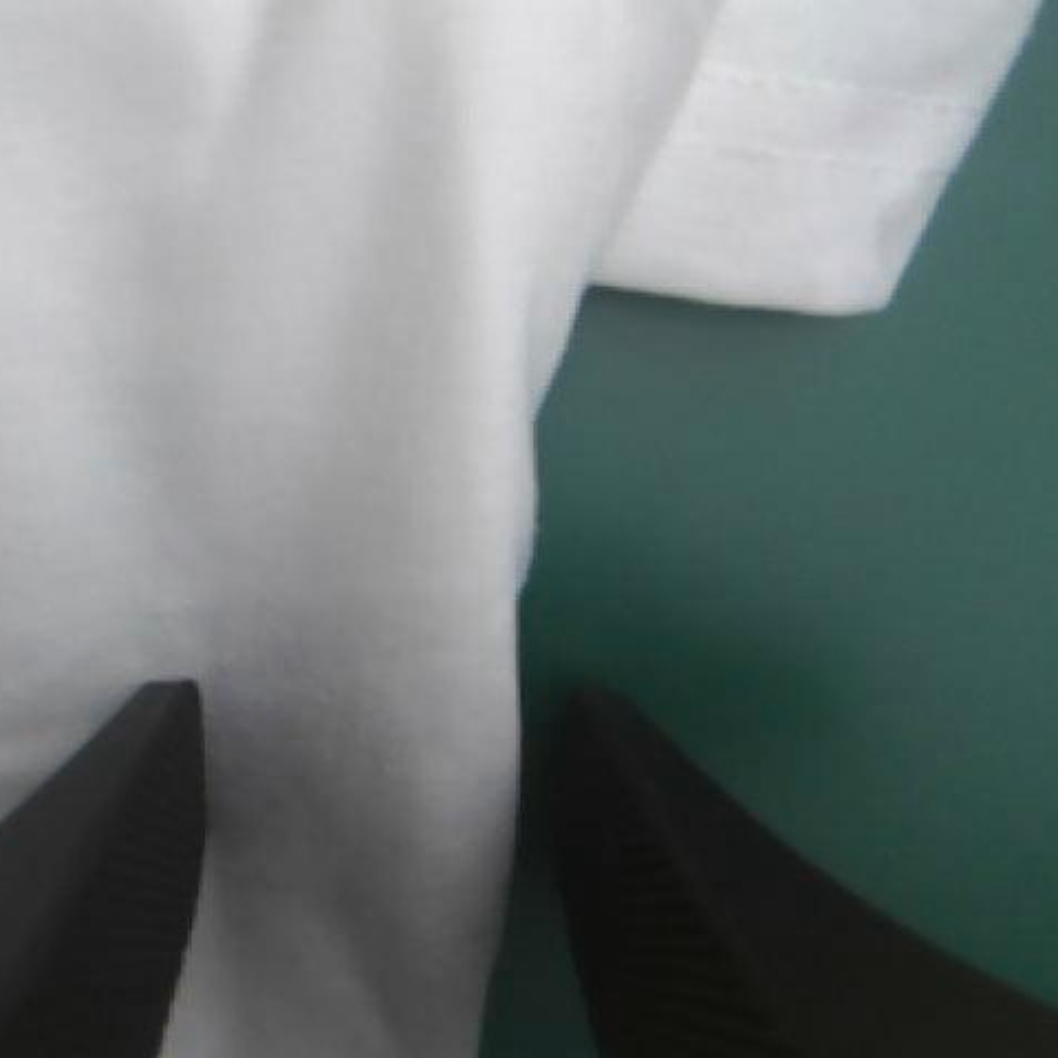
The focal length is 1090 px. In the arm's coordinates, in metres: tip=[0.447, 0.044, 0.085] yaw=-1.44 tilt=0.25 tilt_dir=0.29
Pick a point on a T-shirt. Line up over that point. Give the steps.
T-shirt: pixel (111, 397)
Spot straight below the gripper: (381, 764)
Offset right in the picture ≈ -0.030 m
Offset up in the picture ≈ 0.040 m
Picture right, in the arm's axes = (cos(yaw), sin(yaw)) = (cos(-1.44), sin(-1.44)) = (0.130, -0.991)
Picture up, in the arm's axes = (-sin(yaw), cos(yaw)) = (0.991, 0.130)
Move = offset right × picture right + offset up × picture up = -0.030 × (0.130, -0.991) + 0.040 × (0.991, 0.130) = (0.036, 0.035) m
New position = tip + move = (0.447, 0.044) + (0.036, 0.035) = (0.483, 0.079) m
Length of the move = √(0.036² + 0.035²) = 0.050 m
Lined up before the move (within 0.02 m)? 0.050 ≥ 0.02, so no
